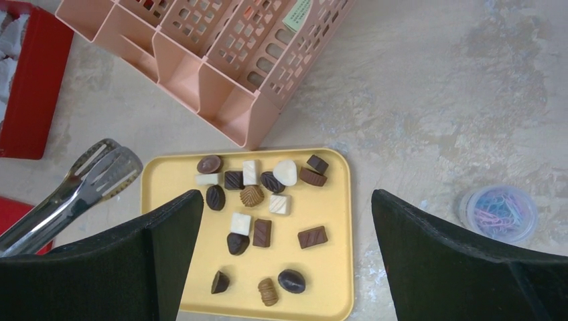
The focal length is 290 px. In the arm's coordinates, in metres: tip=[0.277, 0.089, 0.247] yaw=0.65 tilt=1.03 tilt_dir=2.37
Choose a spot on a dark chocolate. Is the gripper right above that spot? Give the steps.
Dark chocolate: at (291, 277)
Going straight down, the gripper lands at: (333, 197)
Offset right in the picture ≈ -0.052 m
Offset up in the picture ≈ -0.100 m
Picture right, in the arm's axes = (cos(yaw), sin(yaw)) = (cos(0.65), sin(0.65)) = (0.796, 0.605)
Picture up, in the arm's axes = (-sin(yaw), cos(yaw)) = (-0.605, 0.796)
Move = offset right × picture right + offset up × picture up = -0.052 × (0.796, 0.605) + (-0.100) × (-0.605, 0.796) = (0.019, -0.111) m
New position = tip + move = (0.277, 0.089) + (0.019, -0.111) = (0.296, -0.022) m
Length of the move = √(0.019² + (-0.111)²) = 0.113 m
Lined up (within 0.02 m)? 0.113 ≥ 0.02, so no
